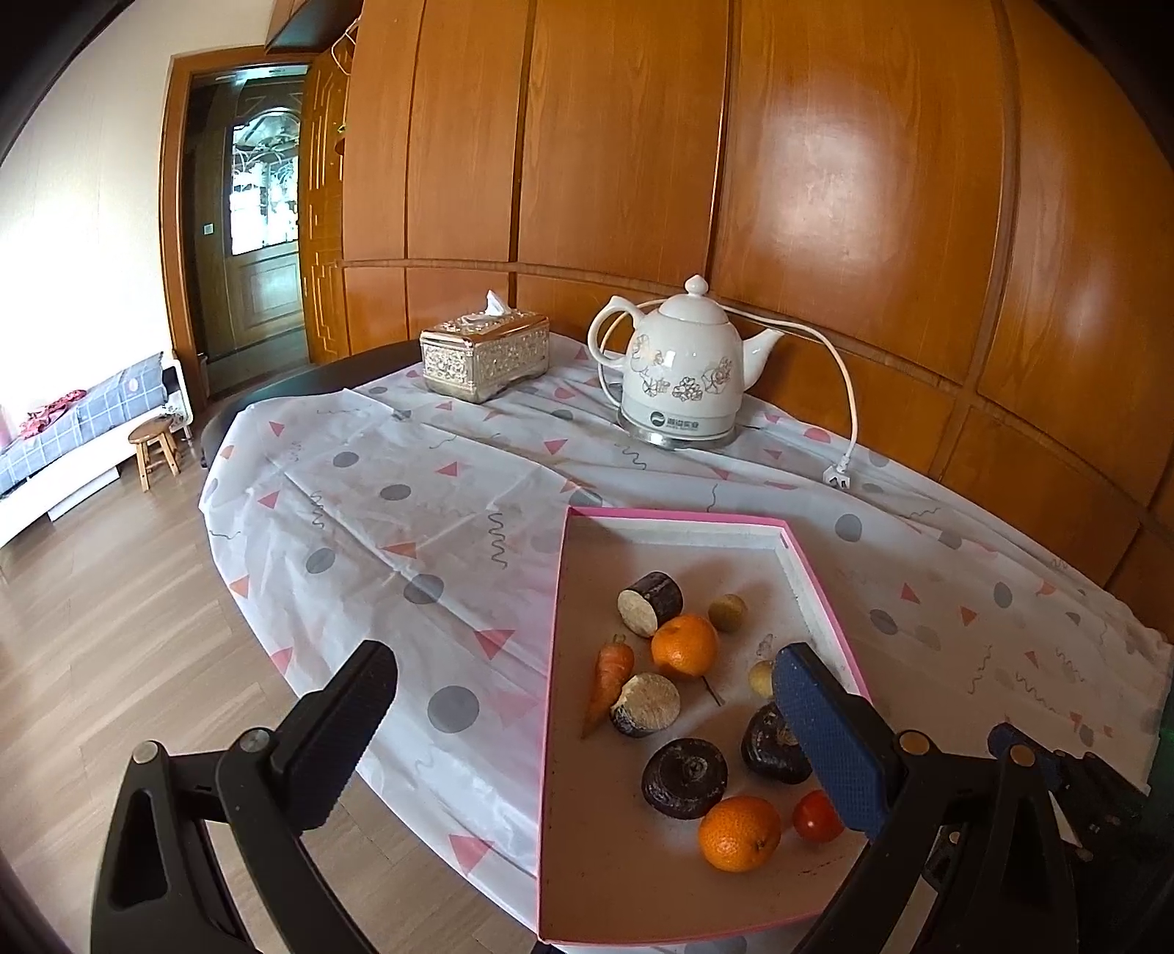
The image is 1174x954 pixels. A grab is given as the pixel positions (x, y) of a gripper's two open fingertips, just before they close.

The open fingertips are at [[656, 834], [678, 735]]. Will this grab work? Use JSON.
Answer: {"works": false, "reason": "blocked"}

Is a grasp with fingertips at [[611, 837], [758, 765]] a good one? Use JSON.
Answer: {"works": false, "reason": "blocked"}

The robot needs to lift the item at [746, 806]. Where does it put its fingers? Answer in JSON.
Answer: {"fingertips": [[651, 842], [745, 786]]}

